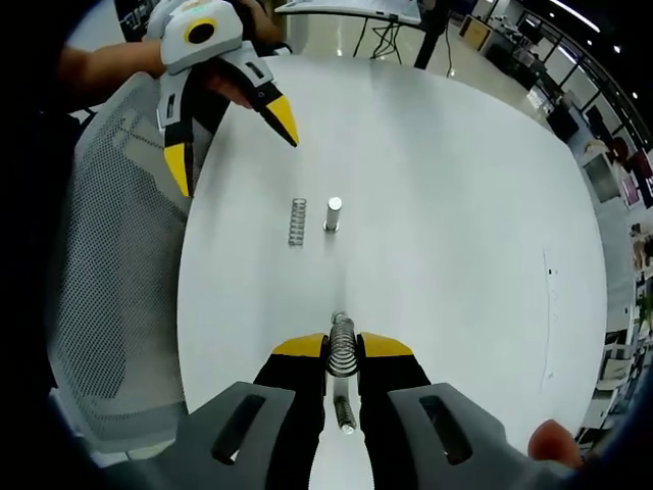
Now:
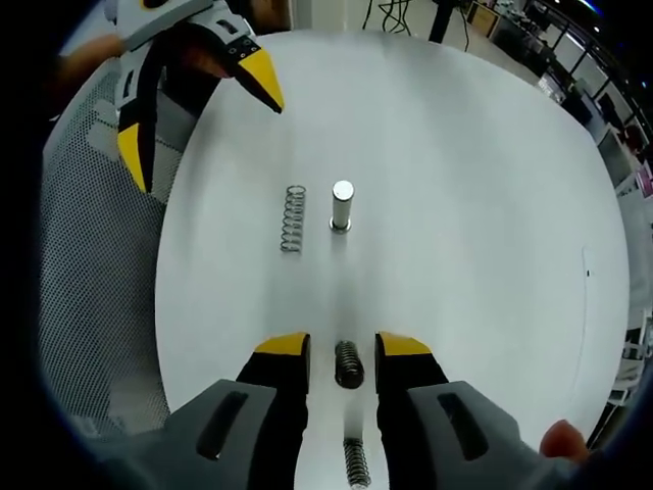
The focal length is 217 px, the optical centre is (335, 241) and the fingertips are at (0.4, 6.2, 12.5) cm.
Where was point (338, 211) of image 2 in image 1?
[330, 217]
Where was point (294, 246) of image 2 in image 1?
[298, 241]
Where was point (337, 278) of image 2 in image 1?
[328, 266]
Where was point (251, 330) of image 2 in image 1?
[261, 321]
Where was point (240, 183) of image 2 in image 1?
[254, 194]
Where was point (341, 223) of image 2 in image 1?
[331, 225]
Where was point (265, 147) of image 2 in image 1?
[274, 165]
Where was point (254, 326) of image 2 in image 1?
[263, 317]
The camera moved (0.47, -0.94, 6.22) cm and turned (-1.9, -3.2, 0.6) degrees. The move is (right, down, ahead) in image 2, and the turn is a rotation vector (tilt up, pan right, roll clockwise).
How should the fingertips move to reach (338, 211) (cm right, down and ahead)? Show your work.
Same point in image 1: (330, 217)
Lens distortion: small
With the camera's turn undone = (330, 217) rotated by (1.9, 3.2, -0.6) degrees = (342, 210)
Parallax in x = 342 - 338 = 4 px, too small to triangulate
Estimated depth ≈ 13.3 cm
Right of the camera = (x - centre x) * depth / focal length = (338 - 335) * 13.3 / 217 = 0.2 cm
Down from the camera = (y - centre y) * depth / focal length = (211 - 241) * 13.3 / 217 = -1.8 cm
Offset = (right, down, depth) - fingertips = (0.2, -1.8, 13.3) - (0.4, 6.2, 12.5) = (-0.2, -8.0, 0.8) cm
Would closing now pinch that exact spot? no
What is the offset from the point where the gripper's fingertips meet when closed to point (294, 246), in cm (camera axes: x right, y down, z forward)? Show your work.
Same point in image 1: (298, 241)
Lens distortion: small
With the camera's turn undone = (298, 241) rotated by (1.9, 3.2, -0.6) degrees = (310, 234)
Parallax in x = 310 - 294 = 16 px
Pixels from centre = 310 - 335 = -25 px
Depth = (focal length * move right - pixels from centre * move ahead) / parallax = (217 * 0.47 - (-25) * 6.22) / 16 = (101.99 - (-155.5)) / 16 = 257.49 / 16 = 16.1 cm
Right of the camera = (x - centre x) * depth / focal length = (294 - 335) * 16.1 / 217 = -3.0 cm
Down from the camera = (y - centre y) * depth / focal length = (246 - 241) * 16.1 / 217 = 0.4 cm
Offset = (right, down, depth) - fingertips = (-3.0, 0.4, 16.1) - (0.4, 6.2, 12.5) = (-3.4, -5.8, 3.6) cm
Would closing now pinch that exact spot? no
